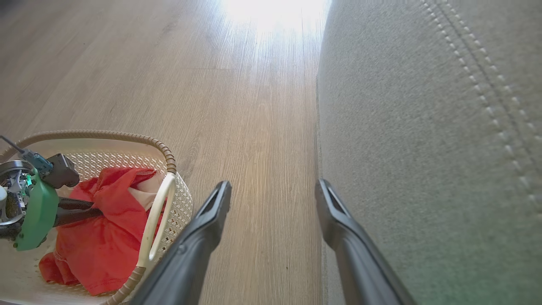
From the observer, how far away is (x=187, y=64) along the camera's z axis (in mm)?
614

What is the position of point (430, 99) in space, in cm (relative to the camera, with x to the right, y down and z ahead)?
(8.9, -3.0, 11.4)

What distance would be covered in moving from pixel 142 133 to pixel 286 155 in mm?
351

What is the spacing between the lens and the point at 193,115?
520mm

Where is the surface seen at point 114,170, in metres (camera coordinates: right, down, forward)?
(-0.259, 0.030, 0.341)

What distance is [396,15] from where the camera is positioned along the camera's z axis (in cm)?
15.5

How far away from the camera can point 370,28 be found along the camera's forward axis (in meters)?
0.19

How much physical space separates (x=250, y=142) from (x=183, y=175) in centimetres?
16.0

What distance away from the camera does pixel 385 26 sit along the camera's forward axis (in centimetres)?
16.8

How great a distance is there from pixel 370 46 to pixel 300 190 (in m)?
0.29

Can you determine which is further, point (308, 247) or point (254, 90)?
point (254, 90)

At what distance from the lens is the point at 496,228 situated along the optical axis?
0.07 m

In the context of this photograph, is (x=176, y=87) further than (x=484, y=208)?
Yes

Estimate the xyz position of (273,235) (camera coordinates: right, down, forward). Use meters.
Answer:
(0.004, 0.150, 0.379)

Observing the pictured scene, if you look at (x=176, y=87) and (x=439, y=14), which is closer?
(x=439, y=14)

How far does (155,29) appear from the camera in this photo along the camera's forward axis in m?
0.72

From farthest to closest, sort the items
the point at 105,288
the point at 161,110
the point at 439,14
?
1. the point at 161,110
2. the point at 105,288
3. the point at 439,14

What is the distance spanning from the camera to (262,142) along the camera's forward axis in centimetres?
47.7

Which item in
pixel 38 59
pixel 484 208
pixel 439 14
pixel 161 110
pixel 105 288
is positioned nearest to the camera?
pixel 484 208

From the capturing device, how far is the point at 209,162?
456mm

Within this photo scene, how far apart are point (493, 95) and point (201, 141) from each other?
18.54 inches

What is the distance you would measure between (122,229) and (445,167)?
41.6 centimetres

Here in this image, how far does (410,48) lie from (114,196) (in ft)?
1.35
